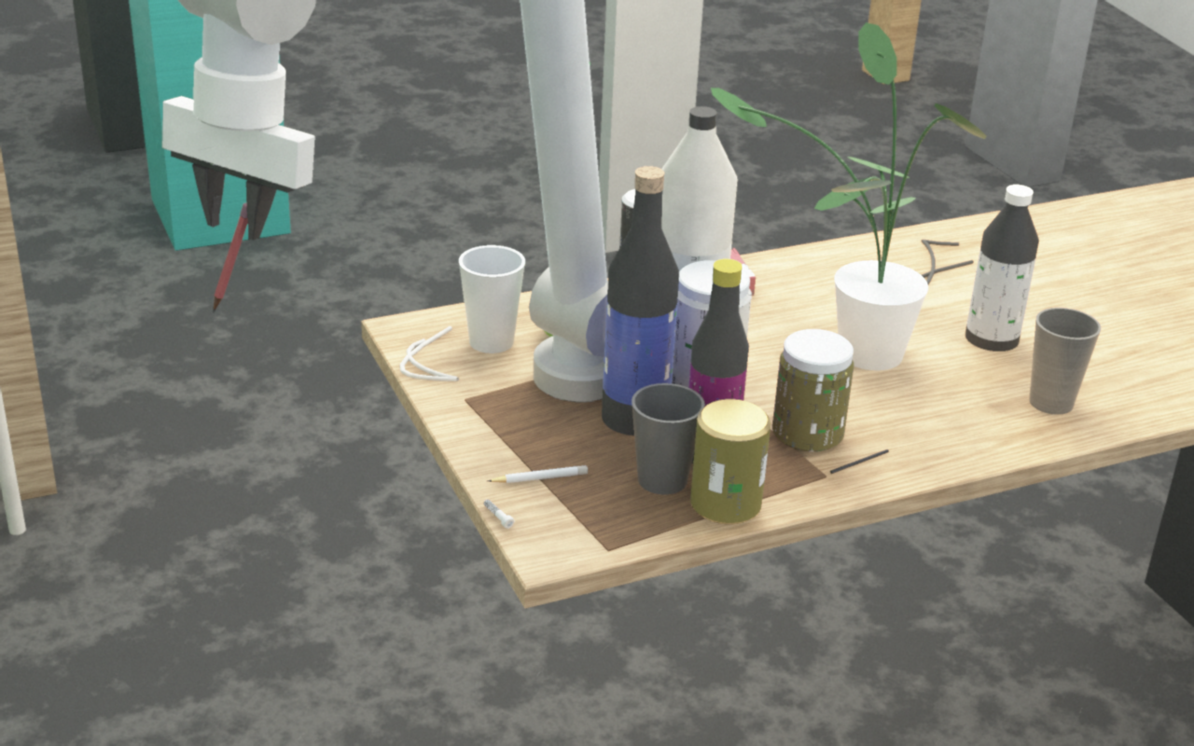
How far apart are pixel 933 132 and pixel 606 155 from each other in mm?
1268

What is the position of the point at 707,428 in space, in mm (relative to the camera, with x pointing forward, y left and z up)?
(1640, -110, -55)

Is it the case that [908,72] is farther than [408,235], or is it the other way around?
[908,72]

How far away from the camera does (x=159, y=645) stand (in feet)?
8.939

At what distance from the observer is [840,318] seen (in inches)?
76.81

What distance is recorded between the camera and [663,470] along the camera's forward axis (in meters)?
1.706

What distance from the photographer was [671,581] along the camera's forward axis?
2.920 meters

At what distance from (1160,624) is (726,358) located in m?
1.517

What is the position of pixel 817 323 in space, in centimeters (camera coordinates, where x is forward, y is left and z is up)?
(205.6, -27.6, 6.2)

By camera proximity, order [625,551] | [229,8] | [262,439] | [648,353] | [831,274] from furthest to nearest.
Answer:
[262,439], [831,274], [648,353], [625,551], [229,8]

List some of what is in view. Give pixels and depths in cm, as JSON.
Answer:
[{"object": "jar", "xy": [812, 390], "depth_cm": 175.7}]

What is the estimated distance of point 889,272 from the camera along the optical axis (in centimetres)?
196.6

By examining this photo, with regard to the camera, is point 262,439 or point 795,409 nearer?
point 795,409

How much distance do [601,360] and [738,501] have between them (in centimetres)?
29.3

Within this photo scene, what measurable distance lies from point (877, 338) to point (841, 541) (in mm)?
1170

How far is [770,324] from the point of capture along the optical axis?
6.716ft

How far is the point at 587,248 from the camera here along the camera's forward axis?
1.782m

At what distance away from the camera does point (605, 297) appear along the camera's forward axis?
181.7cm
